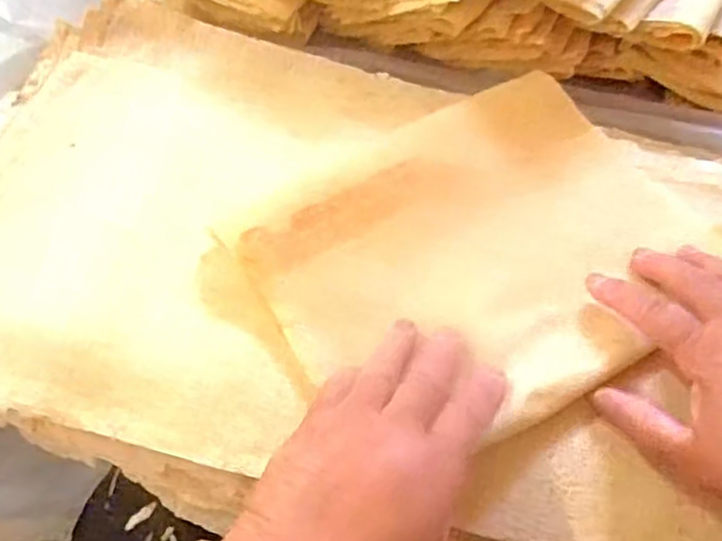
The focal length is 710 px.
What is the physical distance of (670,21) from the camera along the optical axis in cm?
47.6

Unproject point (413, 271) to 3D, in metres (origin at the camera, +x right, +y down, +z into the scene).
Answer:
(0.030, 0.001, 0.407)

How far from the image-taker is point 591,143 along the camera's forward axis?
454mm

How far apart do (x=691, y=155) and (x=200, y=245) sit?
344 mm

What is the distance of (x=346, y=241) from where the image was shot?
0.42m

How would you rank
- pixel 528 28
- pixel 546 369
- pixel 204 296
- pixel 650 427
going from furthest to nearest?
pixel 528 28 > pixel 204 296 > pixel 546 369 > pixel 650 427

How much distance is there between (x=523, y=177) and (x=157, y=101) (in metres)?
0.27

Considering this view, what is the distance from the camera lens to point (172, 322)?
40.7 centimetres

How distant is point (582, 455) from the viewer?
35.8cm

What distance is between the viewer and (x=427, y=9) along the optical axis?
0.49m

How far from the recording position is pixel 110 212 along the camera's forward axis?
454mm

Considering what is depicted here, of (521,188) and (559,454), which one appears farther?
(521,188)

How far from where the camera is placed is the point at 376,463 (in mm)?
293

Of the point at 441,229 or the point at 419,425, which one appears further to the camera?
the point at 441,229

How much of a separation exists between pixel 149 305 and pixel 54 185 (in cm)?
12.2

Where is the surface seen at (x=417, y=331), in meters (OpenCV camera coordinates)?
(0.031, 0.033, 0.383)

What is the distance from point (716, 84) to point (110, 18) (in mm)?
463

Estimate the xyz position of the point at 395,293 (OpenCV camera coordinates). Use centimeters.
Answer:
(2.0, 1.3, 40.0)

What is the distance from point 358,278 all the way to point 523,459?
5.27 inches

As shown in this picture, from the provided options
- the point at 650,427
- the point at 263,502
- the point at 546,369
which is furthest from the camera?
the point at 546,369

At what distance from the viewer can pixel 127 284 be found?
0.42m

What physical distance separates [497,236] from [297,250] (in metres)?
0.12

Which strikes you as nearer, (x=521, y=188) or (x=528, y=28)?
(x=521, y=188)
